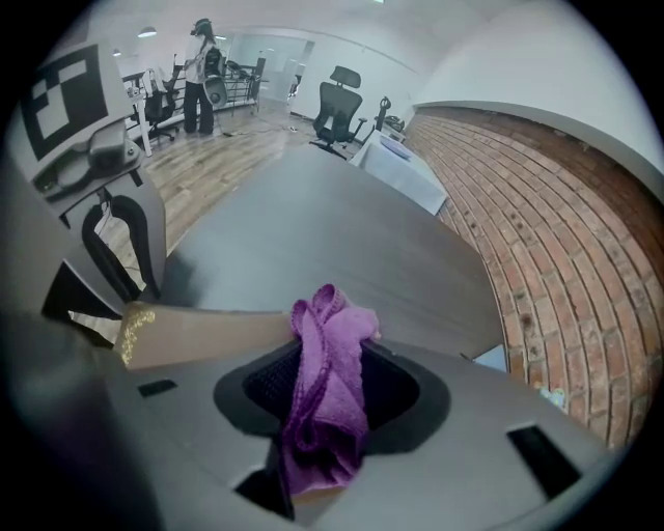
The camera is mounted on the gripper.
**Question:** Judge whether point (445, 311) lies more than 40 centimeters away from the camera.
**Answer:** Nope

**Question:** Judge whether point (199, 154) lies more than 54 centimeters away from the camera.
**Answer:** Yep

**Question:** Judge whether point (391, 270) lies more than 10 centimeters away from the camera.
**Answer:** Yep

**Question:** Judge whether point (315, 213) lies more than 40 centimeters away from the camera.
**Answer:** Nope

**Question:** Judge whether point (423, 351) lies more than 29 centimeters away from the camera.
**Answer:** Nope

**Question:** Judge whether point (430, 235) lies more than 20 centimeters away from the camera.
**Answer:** Yep

